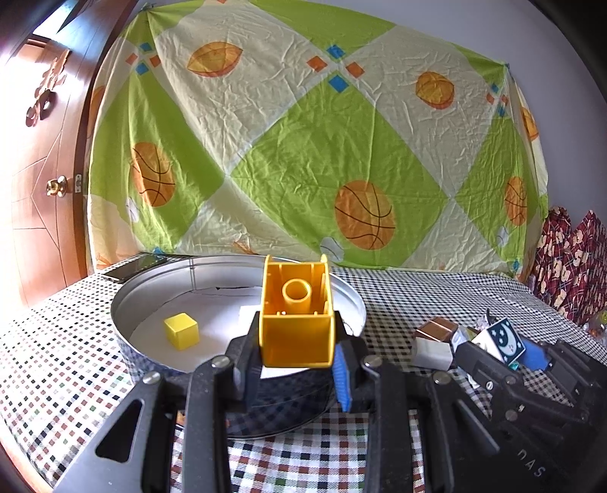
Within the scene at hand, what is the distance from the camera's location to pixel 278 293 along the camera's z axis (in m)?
0.12

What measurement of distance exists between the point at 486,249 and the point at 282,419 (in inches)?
28.05

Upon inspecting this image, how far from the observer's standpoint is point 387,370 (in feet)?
0.24

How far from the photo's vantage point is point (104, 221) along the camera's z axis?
47.1 cm

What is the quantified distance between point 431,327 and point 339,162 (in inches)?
14.64

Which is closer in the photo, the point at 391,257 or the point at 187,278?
the point at 187,278

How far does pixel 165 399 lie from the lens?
6.0cm

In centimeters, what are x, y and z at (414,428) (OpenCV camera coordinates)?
(10.0, 14.3, 13.8)

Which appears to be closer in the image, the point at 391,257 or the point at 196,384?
the point at 196,384

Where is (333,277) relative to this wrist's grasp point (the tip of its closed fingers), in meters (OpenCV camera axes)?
(0.048, -0.011, 0.169)

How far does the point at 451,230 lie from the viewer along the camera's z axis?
520mm

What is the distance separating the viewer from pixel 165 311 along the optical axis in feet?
0.91

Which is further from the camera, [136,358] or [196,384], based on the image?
[136,358]

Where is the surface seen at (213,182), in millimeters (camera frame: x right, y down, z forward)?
(-190, -177, 489)

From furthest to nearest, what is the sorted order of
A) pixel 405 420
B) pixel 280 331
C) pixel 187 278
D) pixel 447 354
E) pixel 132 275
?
pixel 132 275, pixel 187 278, pixel 447 354, pixel 280 331, pixel 405 420

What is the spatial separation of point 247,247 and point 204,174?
7.96 inches

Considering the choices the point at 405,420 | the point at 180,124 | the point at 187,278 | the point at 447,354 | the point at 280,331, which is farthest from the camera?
the point at 180,124

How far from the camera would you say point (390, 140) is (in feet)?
1.48

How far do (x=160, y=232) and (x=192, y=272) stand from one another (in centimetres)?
25.2

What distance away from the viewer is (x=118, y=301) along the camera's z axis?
190 millimetres

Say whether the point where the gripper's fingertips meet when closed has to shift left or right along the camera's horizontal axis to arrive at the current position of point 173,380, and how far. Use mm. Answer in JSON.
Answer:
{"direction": "left", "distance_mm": 46}

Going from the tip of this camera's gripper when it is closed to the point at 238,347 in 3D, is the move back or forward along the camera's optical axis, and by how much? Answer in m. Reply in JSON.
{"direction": "back", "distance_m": 0.041}

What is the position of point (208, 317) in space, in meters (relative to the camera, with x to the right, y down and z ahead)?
(-0.116, 0.077, 0.284)

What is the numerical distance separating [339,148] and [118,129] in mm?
582

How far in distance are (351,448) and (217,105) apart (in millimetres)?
608

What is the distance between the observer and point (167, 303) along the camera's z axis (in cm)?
29.5

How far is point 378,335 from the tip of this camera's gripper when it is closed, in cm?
19.8
